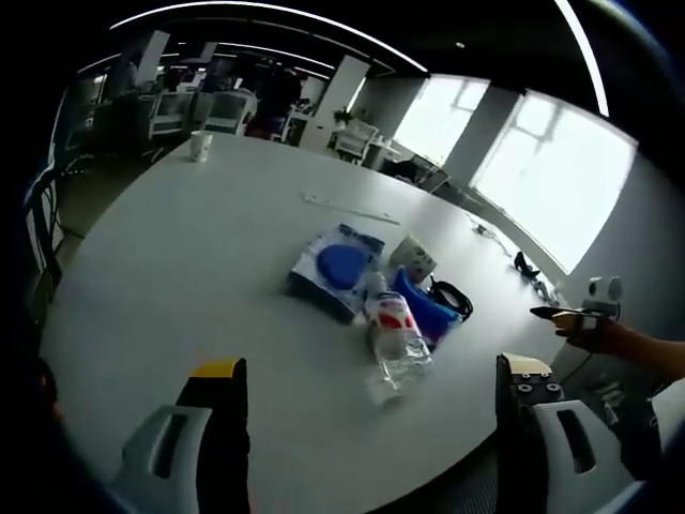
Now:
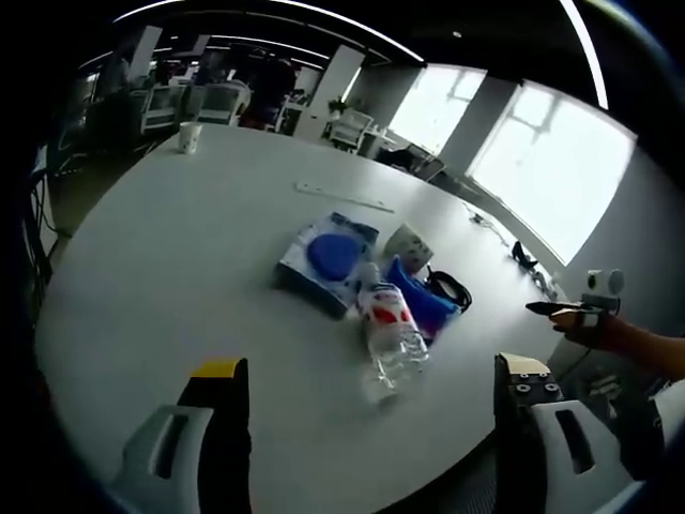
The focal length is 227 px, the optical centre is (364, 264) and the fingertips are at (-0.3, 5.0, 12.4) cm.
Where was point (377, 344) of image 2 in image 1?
[383, 348]
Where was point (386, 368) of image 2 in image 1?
[392, 371]
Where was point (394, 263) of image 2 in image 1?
[399, 273]
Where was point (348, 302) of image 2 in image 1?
[355, 309]
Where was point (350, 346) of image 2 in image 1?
[357, 349]
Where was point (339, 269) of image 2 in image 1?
[347, 278]
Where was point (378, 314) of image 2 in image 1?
[384, 320]
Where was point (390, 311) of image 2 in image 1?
[395, 317]
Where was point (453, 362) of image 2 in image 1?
[455, 367]
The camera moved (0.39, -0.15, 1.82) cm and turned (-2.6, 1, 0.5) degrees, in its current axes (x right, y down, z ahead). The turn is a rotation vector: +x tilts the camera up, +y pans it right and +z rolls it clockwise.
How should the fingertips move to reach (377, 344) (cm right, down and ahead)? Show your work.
Same point in image 1: (383, 348)
Lens distortion: small
Without the rotation = (383, 348) rotated by (2.6, -1, -0.5) degrees = (379, 336)
Disparity in y = 336 − 344 = -8 px, too small to triangulate
Depth ≈ 23.5 cm
Right of the camera ≈ 1.4 cm
Down from the camera ≈ 8.7 cm
From the fingertips = (right, down, depth) − fingertips = (1.4, 8.7, 23.5) − (-0.3, 5.0, 12.4) = (1.7, 3.7, 11.1) cm
Between the fingers? no
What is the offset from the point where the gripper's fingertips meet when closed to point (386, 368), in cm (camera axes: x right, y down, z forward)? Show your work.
Same point in image 1: (392, 371)
Lens distortion: too large to triangulate
Depth ≈ 23.1 cm
Right of the camera ≈ 2.5 cm
Down from the camera ≈ 11.6 cm
From the fingertips = (right, down, depth) − fingertips = (2.5, 11.6, 23.1) − (-0.3, 5.0, 12.4) = (2.8, 6.6, 10.7) cm
Between the fingers? no
